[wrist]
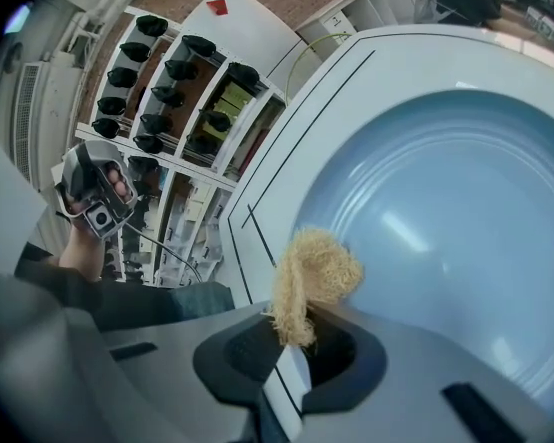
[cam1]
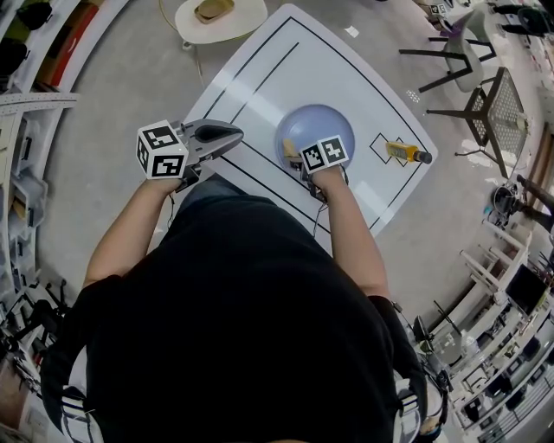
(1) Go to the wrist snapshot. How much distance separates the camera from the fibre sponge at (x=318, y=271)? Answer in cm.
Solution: 10.0 cm
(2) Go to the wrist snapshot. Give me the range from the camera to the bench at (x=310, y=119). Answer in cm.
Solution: 21.3 cm
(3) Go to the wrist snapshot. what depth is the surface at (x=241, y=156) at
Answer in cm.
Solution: 195.5 cm
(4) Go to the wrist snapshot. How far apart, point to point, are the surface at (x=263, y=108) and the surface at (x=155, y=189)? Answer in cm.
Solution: 151.1 cm
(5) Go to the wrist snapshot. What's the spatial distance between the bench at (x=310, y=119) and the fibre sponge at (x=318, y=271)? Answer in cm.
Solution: 23.0 cm
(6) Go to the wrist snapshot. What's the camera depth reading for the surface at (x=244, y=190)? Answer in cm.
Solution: 32.3 cm
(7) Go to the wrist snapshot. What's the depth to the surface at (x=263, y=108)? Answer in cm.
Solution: 154.0 cm
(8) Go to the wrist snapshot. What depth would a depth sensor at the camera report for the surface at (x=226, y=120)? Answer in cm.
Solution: 112.2 cm
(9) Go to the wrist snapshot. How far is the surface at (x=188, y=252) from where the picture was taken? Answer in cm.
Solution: 194.3 cm
